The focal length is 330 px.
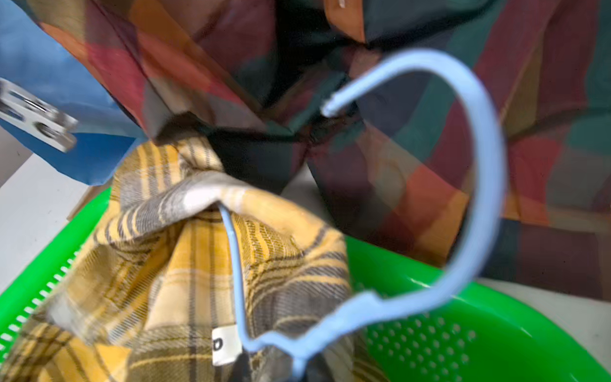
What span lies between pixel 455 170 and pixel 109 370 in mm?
256

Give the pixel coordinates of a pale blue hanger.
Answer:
[486,175]

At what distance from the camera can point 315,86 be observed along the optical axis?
313 millimetres

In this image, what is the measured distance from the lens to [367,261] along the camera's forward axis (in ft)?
0.636

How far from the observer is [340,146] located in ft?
1.144

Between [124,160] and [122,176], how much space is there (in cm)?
1.5

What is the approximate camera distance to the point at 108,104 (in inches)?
11.87

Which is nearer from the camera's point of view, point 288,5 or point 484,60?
point 484,60

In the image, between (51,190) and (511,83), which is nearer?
(511,83)

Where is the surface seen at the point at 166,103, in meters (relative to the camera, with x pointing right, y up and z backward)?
(-0.086, 0.050, -0.195)

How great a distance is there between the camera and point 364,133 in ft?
1.058

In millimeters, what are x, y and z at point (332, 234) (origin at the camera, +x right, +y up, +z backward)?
(11, -16, -138)

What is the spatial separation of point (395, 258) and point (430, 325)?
0.038 metres

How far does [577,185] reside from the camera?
0.271 meters

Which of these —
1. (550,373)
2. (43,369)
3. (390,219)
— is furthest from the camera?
(390,219)

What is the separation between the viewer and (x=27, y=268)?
255mm

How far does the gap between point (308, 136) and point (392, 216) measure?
127mm

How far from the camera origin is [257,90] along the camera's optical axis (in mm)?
308
